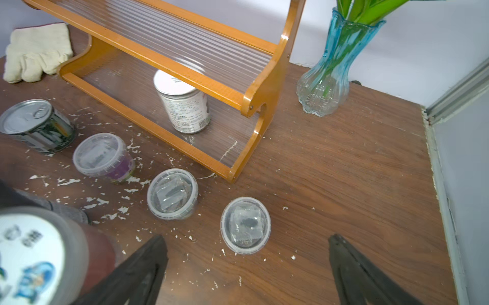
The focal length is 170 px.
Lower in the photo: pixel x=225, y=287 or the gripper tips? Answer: pixel x=225, y=287
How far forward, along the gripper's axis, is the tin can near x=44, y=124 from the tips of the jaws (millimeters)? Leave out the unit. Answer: 220
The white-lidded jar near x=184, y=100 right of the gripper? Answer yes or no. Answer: no
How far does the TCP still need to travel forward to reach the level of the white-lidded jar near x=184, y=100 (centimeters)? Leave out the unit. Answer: 22.6
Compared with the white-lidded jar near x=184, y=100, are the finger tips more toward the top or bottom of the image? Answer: bottom
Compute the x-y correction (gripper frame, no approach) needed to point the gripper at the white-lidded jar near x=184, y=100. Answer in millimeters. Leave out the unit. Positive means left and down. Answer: (105, -28)
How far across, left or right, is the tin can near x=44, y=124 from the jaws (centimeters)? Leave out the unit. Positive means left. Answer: 35.5
